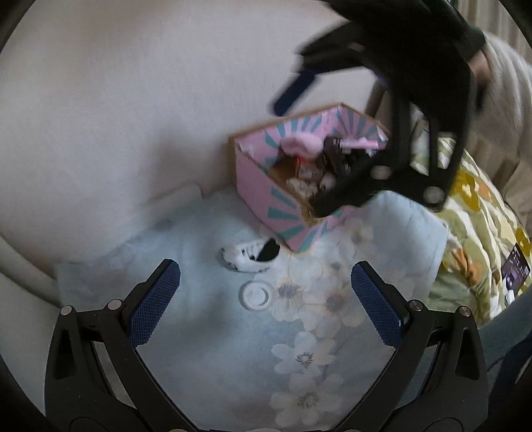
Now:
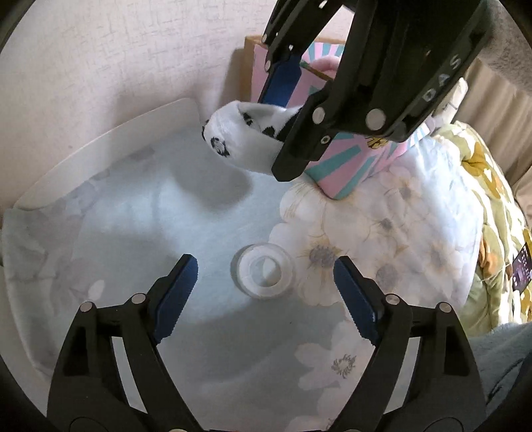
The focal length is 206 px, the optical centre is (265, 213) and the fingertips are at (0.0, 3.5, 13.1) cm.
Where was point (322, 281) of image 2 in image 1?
[287, 306]
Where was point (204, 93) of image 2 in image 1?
[204, 180]
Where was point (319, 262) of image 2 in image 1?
[285, 294]
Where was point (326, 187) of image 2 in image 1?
[290, 246]
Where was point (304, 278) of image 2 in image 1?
[275, 304]
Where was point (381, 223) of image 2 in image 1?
[332, 266]
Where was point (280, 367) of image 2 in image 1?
[261, 357]
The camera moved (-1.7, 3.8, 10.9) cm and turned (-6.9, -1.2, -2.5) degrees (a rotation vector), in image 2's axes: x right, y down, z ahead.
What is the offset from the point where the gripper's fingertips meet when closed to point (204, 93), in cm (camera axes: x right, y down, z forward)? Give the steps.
Same point in image 1: (204, 180)
Lens distortion: too large to triangulate
Estimated depth: about 20.6 cm
Right of the camera: about -7.2 cm
Down from the camera: about -14.3 cm
From the fingertips = (right, down, depth) - fingertips = (-7.2, -14.3, 20.6) - (0.0, 3.5, 13.1) = (-7.2, -17.8, 7.5) cm
Between the fingers? no
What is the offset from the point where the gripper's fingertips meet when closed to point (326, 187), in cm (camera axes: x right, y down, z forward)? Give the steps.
Same point in image 1: (290, 246)
Lens distortion: small
With the camera's turn undone = (290, 246) rotated by (6.9, 1.2, 2.5) degrees = (293, 222)
Disparity in y = 222 - 187 = 35 px
Pixels from centre = 222 - 213 = 9 px
Depth = (focal length * move down - pixels from centre * move ahead) / disparity = (206 * 3.8 - 9 * 10.9) / 35 = (782.8 - 98.1) / 35 = 684.7 / 35 = 19.6 cm
Right of the camera: about 6.0 cm
Down from the camera: about -2.6 cm
From the fingertips = (right, down, depth) - fingertips = (6.0, -2.6, 19.6) - (0.0, 3.5, 13.1) = (6.0, -6.1, 6.5) cm
Between the fingers? no
